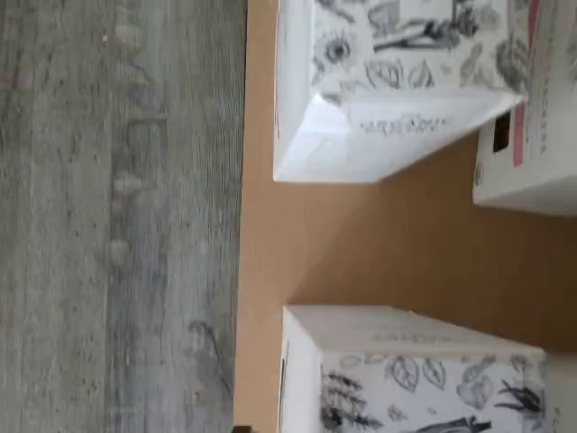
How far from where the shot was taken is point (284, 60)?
24.0 centimetres

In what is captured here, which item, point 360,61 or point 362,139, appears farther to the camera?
point 362,139

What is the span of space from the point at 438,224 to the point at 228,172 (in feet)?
0.513

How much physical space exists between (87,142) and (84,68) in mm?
54

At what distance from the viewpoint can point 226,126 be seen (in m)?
0.402

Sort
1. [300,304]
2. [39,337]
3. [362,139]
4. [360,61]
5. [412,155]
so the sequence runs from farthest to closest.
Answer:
1. [39,337]
2. [300,304]
3. [412,155]
4. [362,139]
5. [360,61]

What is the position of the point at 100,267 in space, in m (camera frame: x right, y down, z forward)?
(-0.138, 0.029, 0.385)

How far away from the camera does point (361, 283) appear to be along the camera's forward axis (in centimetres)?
33.4

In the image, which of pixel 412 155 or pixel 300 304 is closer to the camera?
pixel 412 155

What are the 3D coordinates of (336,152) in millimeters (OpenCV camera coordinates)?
(17, -31, 225)

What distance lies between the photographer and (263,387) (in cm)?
32.4

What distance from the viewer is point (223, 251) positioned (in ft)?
1.303

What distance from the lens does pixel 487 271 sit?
34.0 cm

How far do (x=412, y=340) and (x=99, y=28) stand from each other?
340 mm

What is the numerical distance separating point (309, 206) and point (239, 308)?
75 millimetres

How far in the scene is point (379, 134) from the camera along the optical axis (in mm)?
191

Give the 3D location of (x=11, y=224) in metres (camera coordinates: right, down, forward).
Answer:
(-0.197, -0.002, 0.379)

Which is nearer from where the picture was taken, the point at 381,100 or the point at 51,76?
the point at 381,100

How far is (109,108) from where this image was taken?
0.392 m

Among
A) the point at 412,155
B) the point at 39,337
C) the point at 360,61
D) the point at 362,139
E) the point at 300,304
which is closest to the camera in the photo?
the point at 360,61

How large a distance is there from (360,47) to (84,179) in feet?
0.952

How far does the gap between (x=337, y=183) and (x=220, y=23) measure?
165mm

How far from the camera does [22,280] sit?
37.8cm
